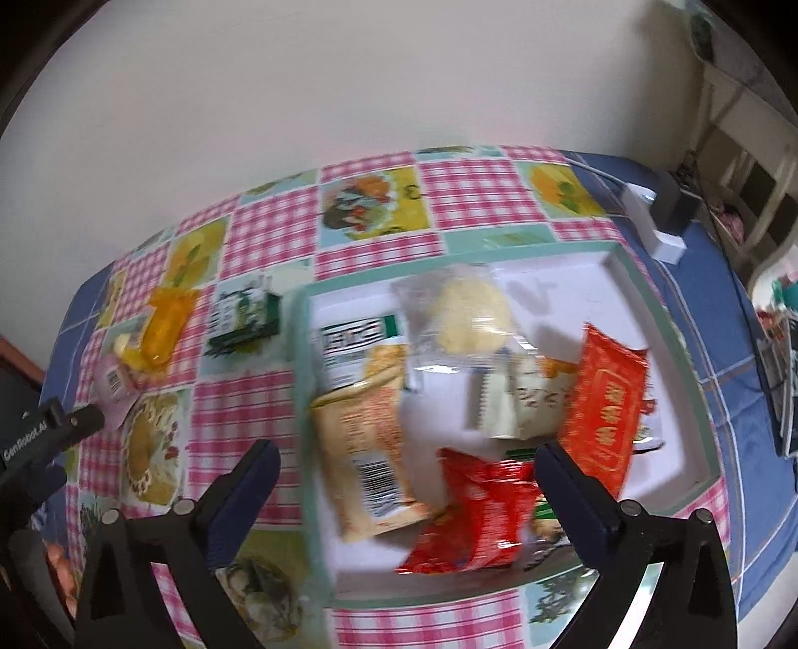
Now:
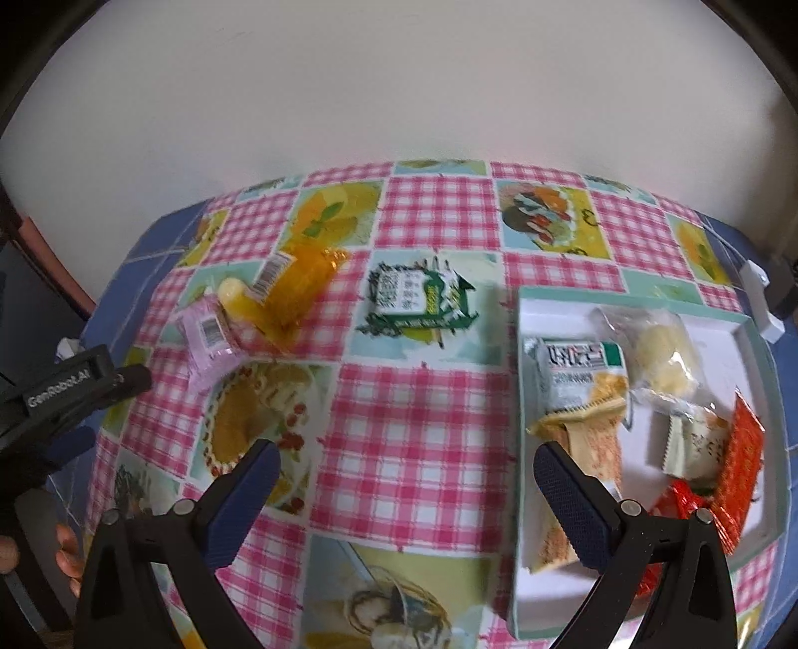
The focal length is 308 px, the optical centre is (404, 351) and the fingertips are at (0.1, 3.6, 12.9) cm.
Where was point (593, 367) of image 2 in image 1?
[369, 343]
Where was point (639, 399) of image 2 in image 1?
[444, 362]
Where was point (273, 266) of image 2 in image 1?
[143, 318]
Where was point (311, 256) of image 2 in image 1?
[167, 303]
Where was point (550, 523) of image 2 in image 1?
[332, 495]
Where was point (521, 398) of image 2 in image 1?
[299, 387]
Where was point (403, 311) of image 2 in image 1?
[222, 333]
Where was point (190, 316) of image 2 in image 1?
[100, 371]
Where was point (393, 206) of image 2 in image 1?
[235, 238]
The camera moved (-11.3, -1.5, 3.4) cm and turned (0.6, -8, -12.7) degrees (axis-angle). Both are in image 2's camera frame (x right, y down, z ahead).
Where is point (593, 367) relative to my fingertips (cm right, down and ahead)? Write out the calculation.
Match in image 1: (369, 343)
Lens distortion: too large to triangulate
Estimated depth ≈ 16.7 cm
Right of the camera ≈ 11.9 cm
Down from the camera ≈ 1.0 cm
From the fingertips = (right, down, depth) - fingertips = (11.9, 1.0, 16.7) - (0.1, 3.6, 12.9) = (11.8, -2.6, 3.8) cm
Would closing now pinch that exact spot? no
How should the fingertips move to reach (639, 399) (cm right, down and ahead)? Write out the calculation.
Match in image 1: (444, 362)
Lens distortion: too large to triangulate
Estimated depth ≈ 16.8 cm
Right of the camera ≈ 16.6 cm
Down from the camera ≈ 3.3 cm
From the fingertips = (right, down, depth) - fingertips = (16.6, 3.3, 16.8) - (0.1, 3.6, 12.9) = (16.5, -0.3, 3.9) cm
Would closing now pinch that exact spot? no
